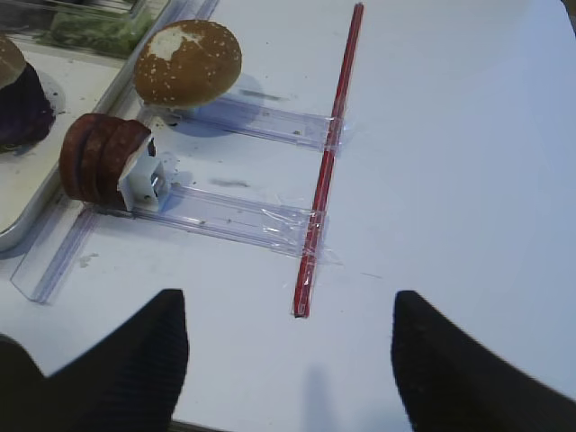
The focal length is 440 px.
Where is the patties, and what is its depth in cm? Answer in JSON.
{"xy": [100, 162], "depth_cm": 29.1}
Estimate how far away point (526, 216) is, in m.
0.36
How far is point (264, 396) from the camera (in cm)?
26.6
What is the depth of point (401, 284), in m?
0.32
